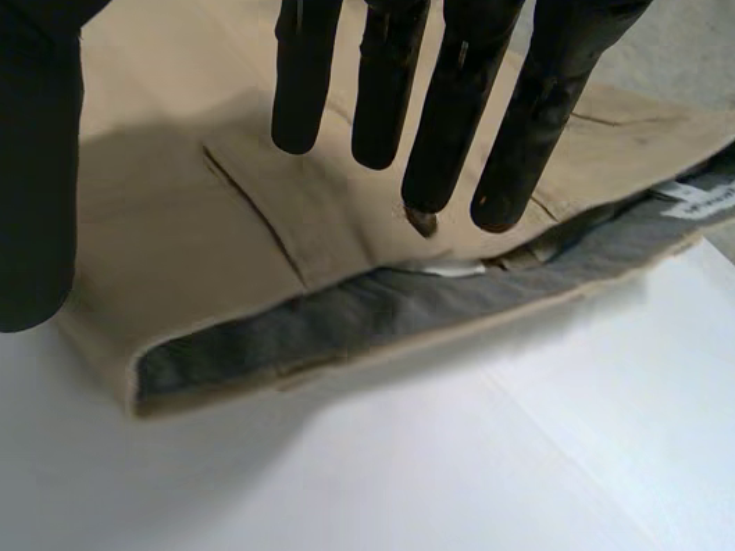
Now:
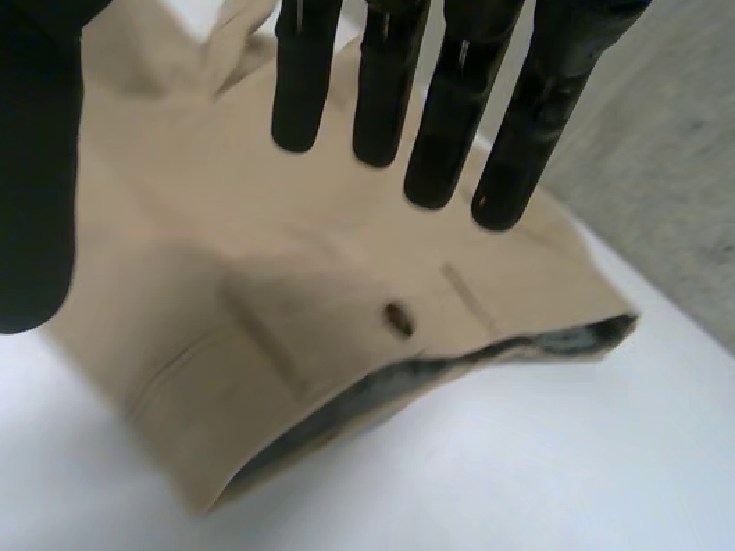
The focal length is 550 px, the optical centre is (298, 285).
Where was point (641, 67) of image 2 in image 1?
out of view
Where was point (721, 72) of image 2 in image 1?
out of view
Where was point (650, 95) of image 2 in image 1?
out of view
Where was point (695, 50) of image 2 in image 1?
out of view
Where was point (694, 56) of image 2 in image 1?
out of view
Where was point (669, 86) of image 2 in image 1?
out of view
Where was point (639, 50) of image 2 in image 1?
out of view
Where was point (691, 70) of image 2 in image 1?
out of view
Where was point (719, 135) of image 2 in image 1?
out of view
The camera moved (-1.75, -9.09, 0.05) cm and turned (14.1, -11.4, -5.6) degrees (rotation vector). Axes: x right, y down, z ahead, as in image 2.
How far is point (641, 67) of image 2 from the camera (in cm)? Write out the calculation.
Match in image 1: out of view, so can't triangulate
Estimated depth ≈ 60.3 cm
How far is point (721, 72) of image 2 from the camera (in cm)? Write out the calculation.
Match in image 1: out of view, so can't triangulate
Estimated depth ≈ 55.6 cm
